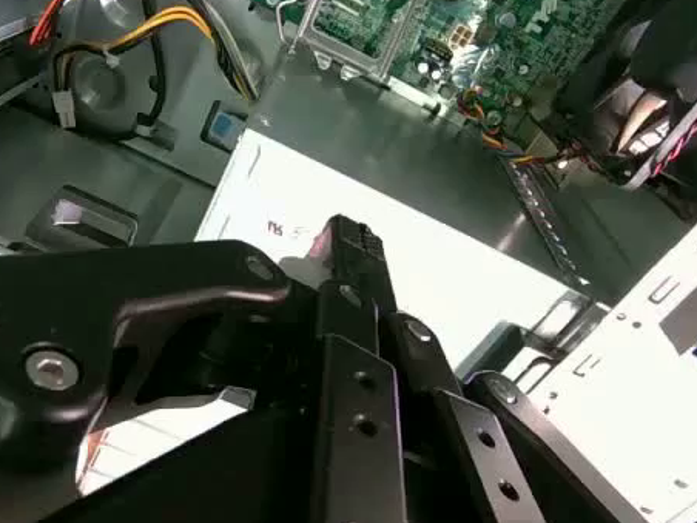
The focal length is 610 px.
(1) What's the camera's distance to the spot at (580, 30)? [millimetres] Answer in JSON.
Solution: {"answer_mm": 316}
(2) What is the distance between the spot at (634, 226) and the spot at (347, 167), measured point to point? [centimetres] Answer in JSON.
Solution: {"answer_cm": 11.8}
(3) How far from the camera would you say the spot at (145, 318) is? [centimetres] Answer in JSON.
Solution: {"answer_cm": 9.0}
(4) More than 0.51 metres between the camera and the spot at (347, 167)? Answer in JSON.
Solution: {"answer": false}
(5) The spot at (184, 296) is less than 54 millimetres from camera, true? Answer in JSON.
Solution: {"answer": false}
